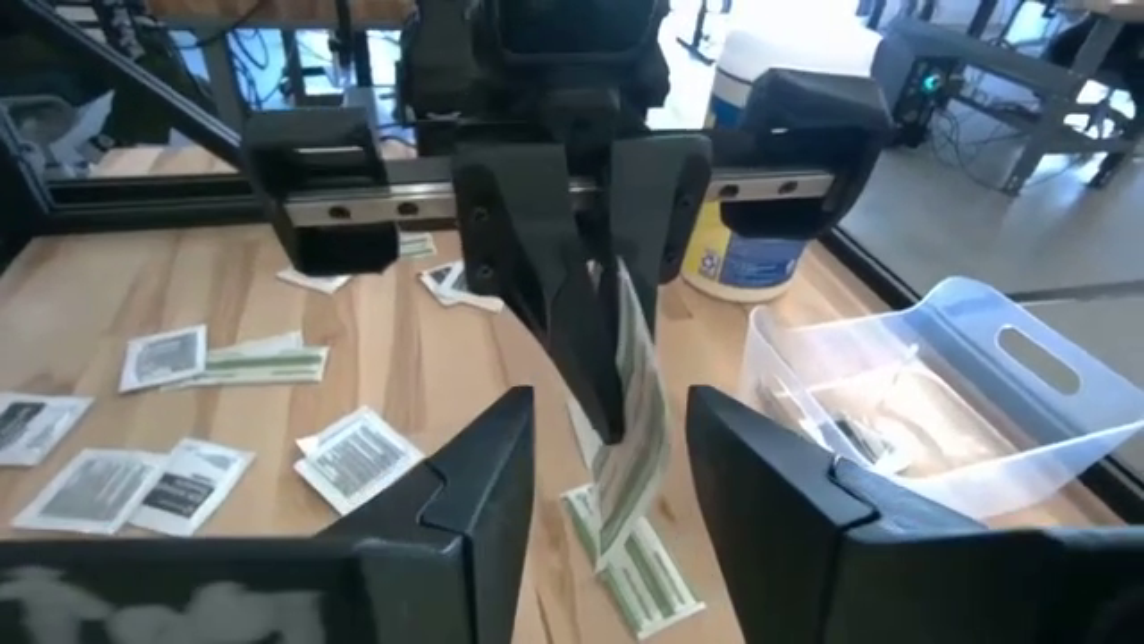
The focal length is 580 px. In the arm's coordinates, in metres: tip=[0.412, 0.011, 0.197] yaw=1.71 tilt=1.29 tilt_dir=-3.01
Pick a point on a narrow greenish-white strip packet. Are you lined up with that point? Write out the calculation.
Narrow greenish-white strip packet: pixel (630, 448)
Spot straight below the gripper: below the image
Error right in the image ~ 0.004 m
Error up in the image ~ 0.014 m
Image right, in the arm's axes = (cos(yaw), sin(yaw)) = (cos(1.71), sin(1.71)) = (-0.139, 0.990)
Image up, in the arm's axes = (-sin(yaw), cos(yaw)) = (-0.990, -0.139)
Move = error right * image right + error up * image up = 0.004 * (-0.139, 0.990) + 0.014 * (-0.990, -0.139) = (-0.014, 0.002) m
Goal = tip + move = (0.412, 0.011) + (-0.014, 0.002) = (0.398, 0.013) m
Length of the move = sqrt((-0.014)**2 + 0.002**2) = 0.014 m
Lined up (within 0.02 m)? 0.014 < 0.02, so yes
